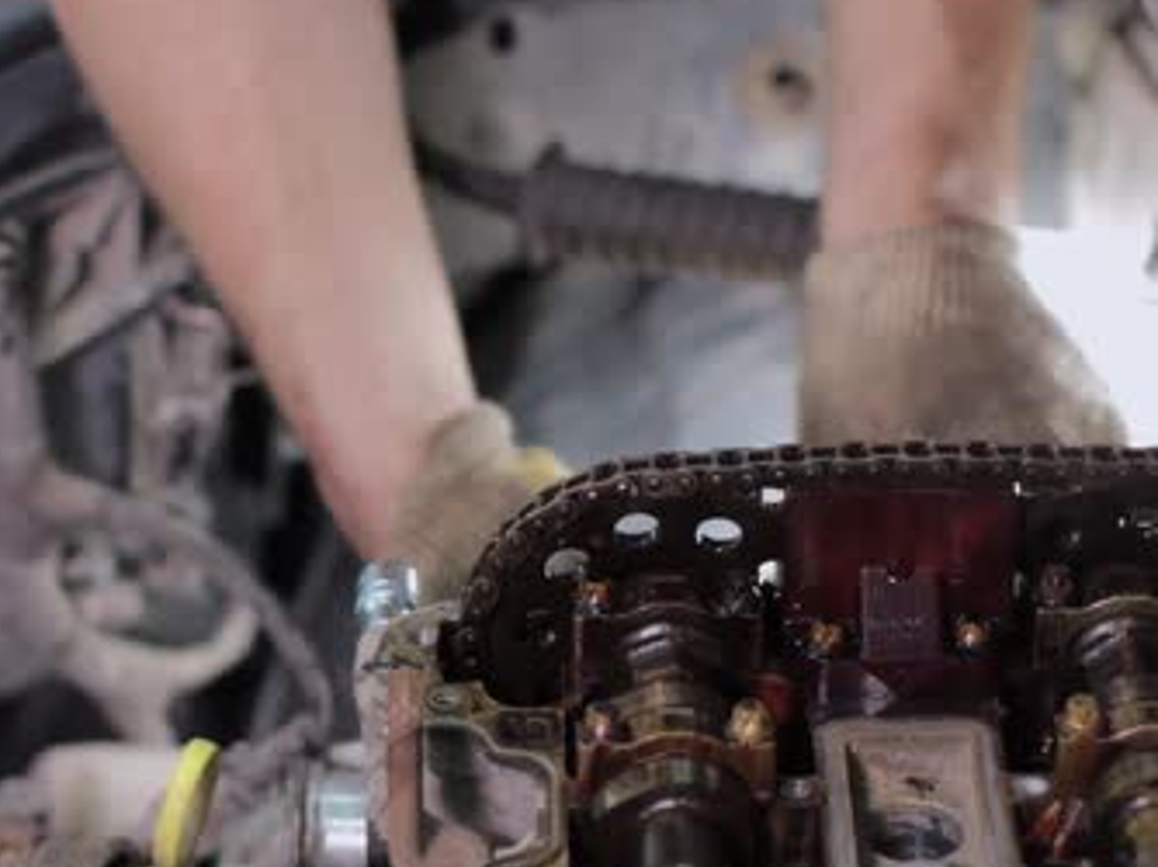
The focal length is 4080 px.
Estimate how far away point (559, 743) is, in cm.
116.5
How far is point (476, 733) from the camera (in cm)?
116.8
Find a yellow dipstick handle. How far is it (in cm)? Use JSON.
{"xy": [178, 851], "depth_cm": 126.8}
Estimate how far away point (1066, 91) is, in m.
1.626
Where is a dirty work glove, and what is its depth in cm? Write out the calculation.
Pixel: (941, 348)
Edge pixels: (806, 306), (1107, 393)
Size in the image = √((1107 − 806)² + (393 − 306)²) = 313 px
Physical size ≈ 10.9 cm
Distance from the camera = focal length × physical size / size in the image = 4080 × 10.9 / 313 = 142.1 cm
